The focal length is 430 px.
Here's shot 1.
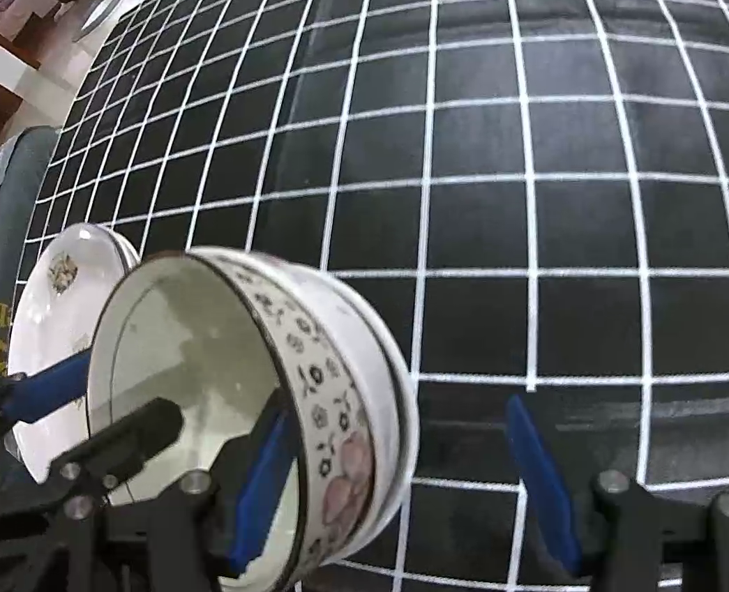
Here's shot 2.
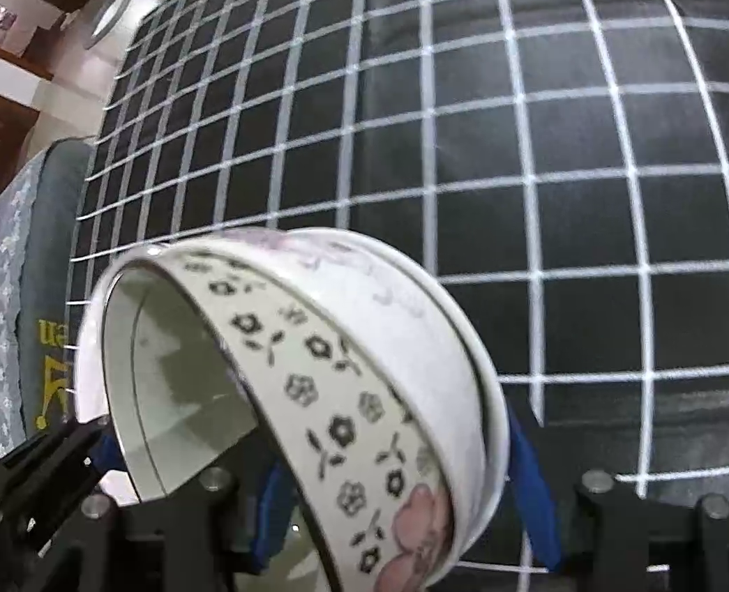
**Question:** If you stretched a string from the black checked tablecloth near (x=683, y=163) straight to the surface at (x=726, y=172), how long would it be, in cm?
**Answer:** 2.4 cm

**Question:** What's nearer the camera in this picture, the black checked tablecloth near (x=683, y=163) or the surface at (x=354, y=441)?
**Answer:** the surface at (x=354, y=441)

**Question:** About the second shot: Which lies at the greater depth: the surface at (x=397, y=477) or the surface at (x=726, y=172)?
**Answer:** the surface at (x=726, y=172)

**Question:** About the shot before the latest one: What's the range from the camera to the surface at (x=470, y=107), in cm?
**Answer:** 20.4 cm

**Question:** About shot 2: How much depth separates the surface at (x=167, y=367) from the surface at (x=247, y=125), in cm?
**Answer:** 15.6 cm

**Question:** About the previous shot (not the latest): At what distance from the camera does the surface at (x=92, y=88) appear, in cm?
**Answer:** 39.8 cm

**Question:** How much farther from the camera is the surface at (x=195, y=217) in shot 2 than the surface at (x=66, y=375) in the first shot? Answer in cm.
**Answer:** 14.1 cm

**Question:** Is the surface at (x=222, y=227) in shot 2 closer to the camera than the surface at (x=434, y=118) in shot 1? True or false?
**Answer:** false

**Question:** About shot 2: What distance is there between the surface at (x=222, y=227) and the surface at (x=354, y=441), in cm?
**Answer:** 24.5 cm

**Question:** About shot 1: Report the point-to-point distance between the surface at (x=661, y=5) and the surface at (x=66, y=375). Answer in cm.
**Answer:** 38.6 cm

